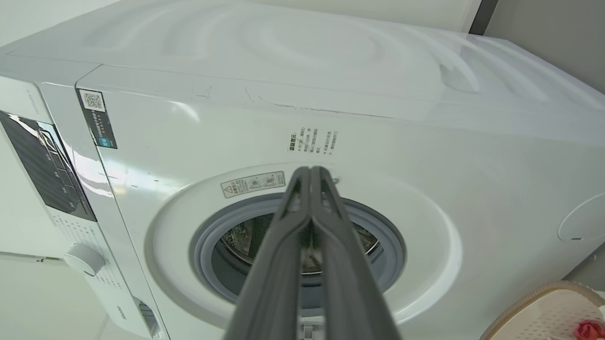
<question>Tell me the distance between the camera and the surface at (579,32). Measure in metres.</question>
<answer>about 0.512 metres</answer>
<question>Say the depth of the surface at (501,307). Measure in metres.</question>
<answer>about 0.548 metres</answer>
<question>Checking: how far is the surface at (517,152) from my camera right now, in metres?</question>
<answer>about 0.317 metres</answer>
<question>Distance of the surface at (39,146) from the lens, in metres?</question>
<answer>about 0.324 metres</answer>
